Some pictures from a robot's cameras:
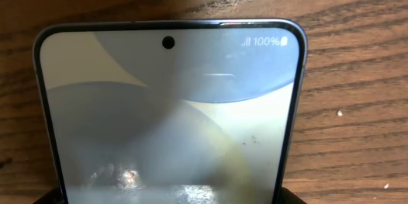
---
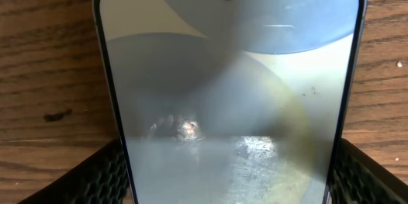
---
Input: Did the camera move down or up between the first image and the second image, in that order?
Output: Down
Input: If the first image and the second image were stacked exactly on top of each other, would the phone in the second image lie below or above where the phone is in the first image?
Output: Above
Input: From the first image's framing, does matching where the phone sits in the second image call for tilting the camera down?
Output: Yes
